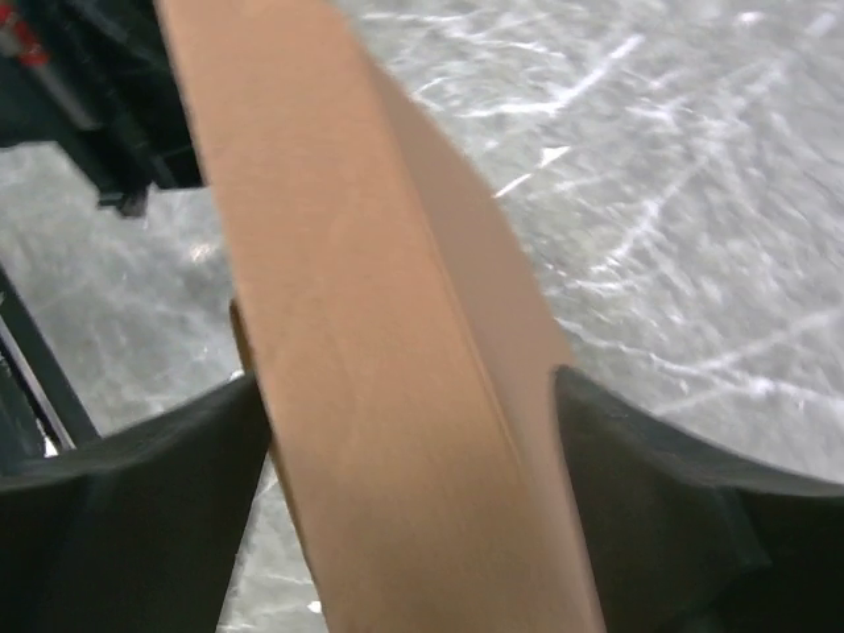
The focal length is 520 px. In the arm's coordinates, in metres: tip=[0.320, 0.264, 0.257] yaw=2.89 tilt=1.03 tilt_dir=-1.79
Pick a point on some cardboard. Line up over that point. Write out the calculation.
Cardboard: at (405, 339)
Where the gripper would land: (413, 378)
Error right in the picture ≈ 0.001 m
Error up in the picture ≈ 0.008 m
Picture right, in the arm's axes = (cos(yaw), sin(yaw)) = (cos(2.89), sin(2.89)) = (-0.969, 0.249)
Picture up, in the arm's axes = (-sin(yaw), cos(yaw)) = (-0.249, -0.969)
Move = error right × picture right + error up × picture up = 0.001 × (-0.969, 0.249) + 0.008 × (-0.249, -0.969) = (-0.003, -0.008) m
Goal = tip + move = (0.320, 0.264) + (-0.003, -0.008) = (0.317, 0.256) m
Distance to move = √((-0.003)² + (-0.008)²) = 0.009 m
Lined up before moving (within 0.02 m)? 0.009 < 0.02, so yes
